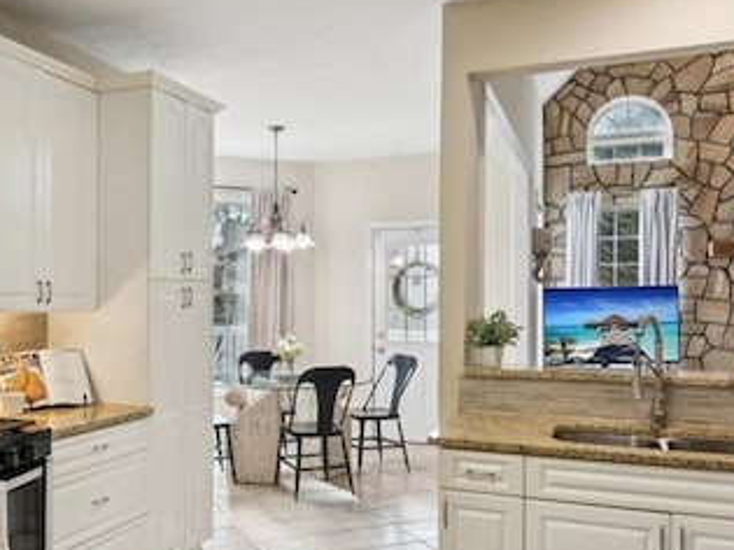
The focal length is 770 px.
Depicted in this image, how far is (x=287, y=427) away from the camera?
221 inches

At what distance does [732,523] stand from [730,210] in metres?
4.29

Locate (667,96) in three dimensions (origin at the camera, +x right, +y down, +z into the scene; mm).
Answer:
(2380, -1426, 6581)

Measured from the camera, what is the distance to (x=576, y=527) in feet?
8.87

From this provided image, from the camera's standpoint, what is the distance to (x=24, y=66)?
3.11m

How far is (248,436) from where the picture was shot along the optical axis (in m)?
5.60

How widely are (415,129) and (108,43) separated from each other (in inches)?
118

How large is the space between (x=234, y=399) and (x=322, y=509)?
112cm

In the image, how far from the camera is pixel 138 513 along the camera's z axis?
3.40 m

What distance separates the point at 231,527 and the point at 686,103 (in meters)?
4.82

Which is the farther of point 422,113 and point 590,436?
point 422,113

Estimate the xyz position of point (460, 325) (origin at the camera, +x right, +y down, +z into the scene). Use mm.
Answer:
(397, 224, 3463)

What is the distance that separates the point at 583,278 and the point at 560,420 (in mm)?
3589

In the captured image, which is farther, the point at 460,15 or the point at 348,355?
the point at 348,355

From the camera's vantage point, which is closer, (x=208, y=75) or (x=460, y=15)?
(x=460, y=15)

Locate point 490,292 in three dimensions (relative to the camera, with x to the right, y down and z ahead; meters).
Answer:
(0.89, 0.14, 5.84)

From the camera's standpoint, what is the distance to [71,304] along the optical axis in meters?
3.39

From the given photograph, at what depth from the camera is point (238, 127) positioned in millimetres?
6034

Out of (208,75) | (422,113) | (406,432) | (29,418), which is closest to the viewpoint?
(29,418)

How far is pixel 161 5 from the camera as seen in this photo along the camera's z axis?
3.41 metres

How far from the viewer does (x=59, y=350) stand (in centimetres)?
354

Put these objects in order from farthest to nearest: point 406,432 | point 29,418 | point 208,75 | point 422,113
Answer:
point 406,432 > point 422,113 > point 208,75 > point 29,418

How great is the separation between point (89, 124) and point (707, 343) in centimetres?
495
